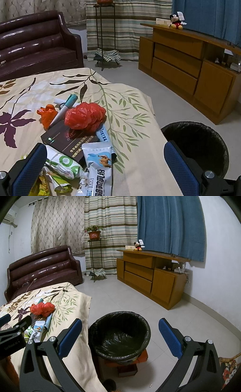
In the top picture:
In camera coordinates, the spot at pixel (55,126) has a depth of 23.5 cm.
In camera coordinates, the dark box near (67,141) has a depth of 21.0 cm.
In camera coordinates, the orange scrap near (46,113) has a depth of 24.5 cm.
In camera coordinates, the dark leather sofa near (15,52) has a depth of 155.9 cm.
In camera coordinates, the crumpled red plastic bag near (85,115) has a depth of 21.5 cm.
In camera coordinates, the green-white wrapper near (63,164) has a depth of 16.7 cm.
